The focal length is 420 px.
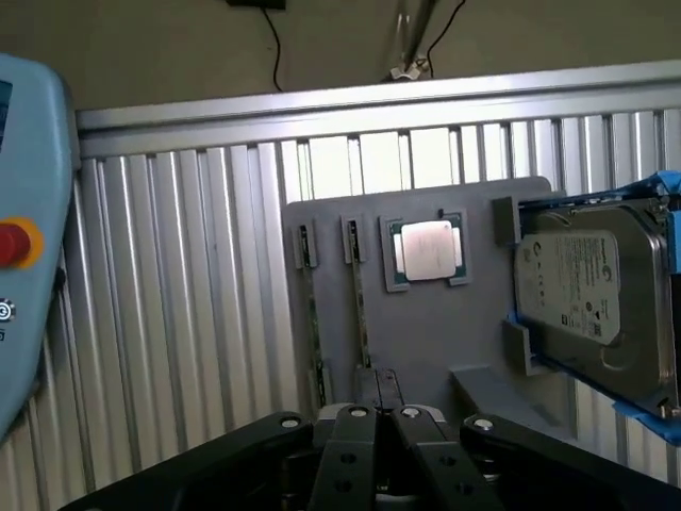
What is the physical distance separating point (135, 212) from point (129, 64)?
1.050 m

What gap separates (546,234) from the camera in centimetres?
26.5

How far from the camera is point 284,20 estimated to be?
1131 mm

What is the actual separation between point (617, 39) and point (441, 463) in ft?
4.691

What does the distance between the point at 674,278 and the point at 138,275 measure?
340 millimetres

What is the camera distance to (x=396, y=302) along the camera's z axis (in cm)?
32.4

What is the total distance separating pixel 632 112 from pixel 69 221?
0.454m

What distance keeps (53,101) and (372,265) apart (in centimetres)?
25.0

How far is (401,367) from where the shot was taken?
32.7 centimetres

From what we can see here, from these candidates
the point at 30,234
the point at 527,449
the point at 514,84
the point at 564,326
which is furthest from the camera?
the point at 514,84

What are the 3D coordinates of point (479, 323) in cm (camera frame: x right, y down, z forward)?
(10.9, 4.9, 32.6)

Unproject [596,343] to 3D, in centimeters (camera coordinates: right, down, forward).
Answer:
(13.9, 4.5, 22.4)

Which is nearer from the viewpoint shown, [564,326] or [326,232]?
[564,326]

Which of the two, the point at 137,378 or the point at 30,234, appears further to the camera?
the point at 137,378

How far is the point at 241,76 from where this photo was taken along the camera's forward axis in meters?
1.145

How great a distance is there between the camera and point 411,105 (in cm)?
32.5

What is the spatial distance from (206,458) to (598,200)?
0.723 ft

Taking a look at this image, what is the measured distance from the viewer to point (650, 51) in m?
1.129

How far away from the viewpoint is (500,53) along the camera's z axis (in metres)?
1.128

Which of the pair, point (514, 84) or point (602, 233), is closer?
point (602, 233)

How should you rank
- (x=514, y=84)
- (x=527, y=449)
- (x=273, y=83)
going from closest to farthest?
(x=527, y=449)
(x=514, y=84)
(x=273, y=83)

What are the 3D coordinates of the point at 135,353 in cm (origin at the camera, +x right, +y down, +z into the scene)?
(-16.4, 7.5, 33.5)

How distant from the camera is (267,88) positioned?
3.761 feet
